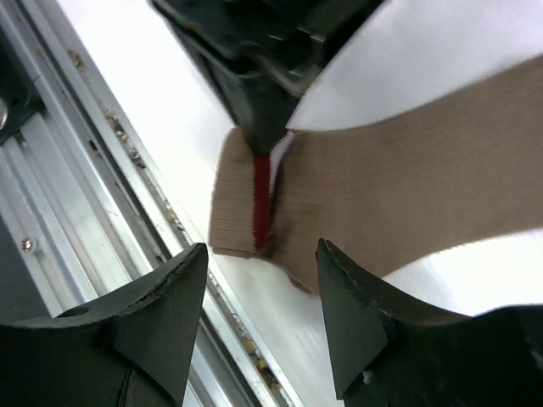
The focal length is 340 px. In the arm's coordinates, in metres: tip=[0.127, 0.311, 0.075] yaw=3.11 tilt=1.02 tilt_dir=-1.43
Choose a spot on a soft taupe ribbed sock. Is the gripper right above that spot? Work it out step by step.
Soft taupe ribbed sock: pixel (442, 175)
Where the gripper would land: (286, 248)
Gap right in the image ≈ 0.084 m
Gap up in the image ≈ 0.036 m
Image right, in the arm's axes = (cos(yaw), sin(yaw)) = (cos(3.11), sin(3.11)) = (-1.000, 0.032)
Image up, in the arm's axes = (-sin(yaw), cos(yaw)) = (-0.032, -1.000)
Move = gap right * image right + gap up * image up = 0.084 * (-1.000, 0.032) + 0.036 * (-0.032, -1.000) = (-0.085, -0.033) m
Goal = tip + move = (0.127, 0.311) + (-0.085, -0.033) = (0.042, 0.278) m
Distance to move = sqrt((-0.085)^2 + (-0.033)^2) = 0.091 m
Lined up (within 0.02 m)? 0.091 >= 0.02, so no
